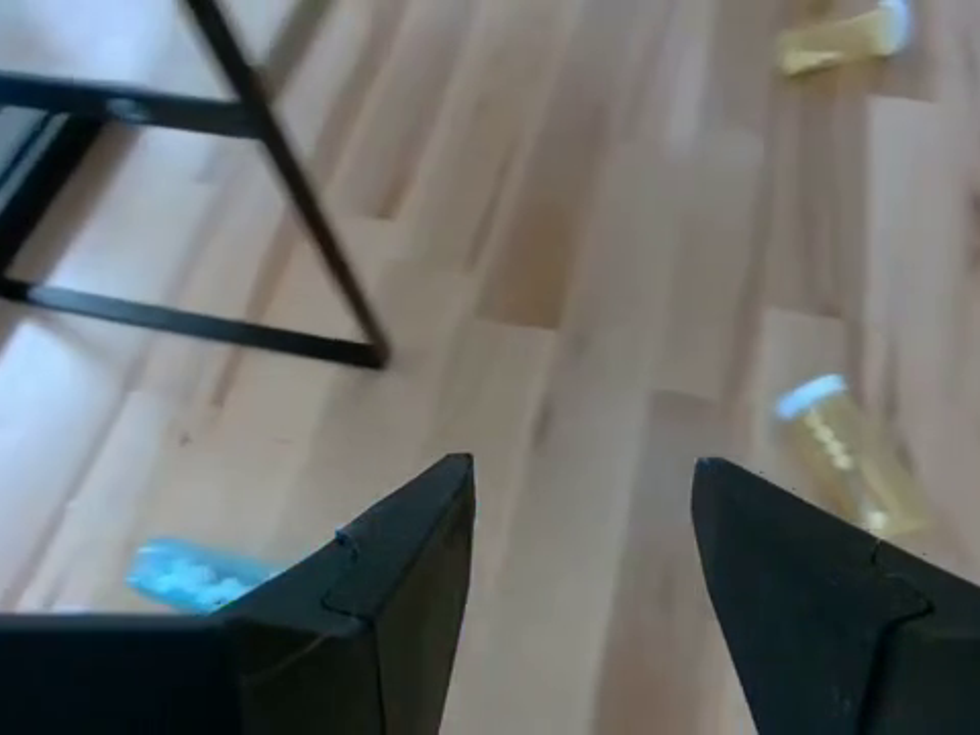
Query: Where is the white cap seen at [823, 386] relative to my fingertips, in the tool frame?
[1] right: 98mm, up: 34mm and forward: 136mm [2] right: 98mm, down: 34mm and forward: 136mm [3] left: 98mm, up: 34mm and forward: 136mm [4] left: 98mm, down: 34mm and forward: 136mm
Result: 2
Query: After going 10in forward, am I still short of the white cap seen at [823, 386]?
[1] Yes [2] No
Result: 2
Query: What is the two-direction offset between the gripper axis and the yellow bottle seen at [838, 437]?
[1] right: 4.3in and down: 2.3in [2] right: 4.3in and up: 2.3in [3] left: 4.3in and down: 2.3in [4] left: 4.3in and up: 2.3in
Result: 1
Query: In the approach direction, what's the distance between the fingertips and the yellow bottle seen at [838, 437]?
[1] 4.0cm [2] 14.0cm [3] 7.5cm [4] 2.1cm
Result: 2
